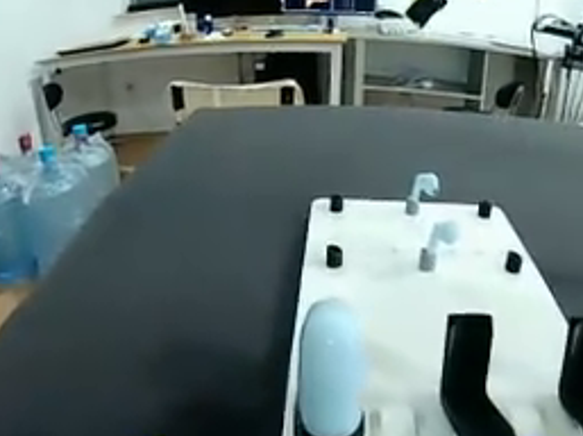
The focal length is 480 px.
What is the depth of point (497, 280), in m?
0.298
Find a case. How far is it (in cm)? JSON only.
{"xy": [332, 369], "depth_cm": 16.3}
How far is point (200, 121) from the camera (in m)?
0.625
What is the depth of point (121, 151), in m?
2.628
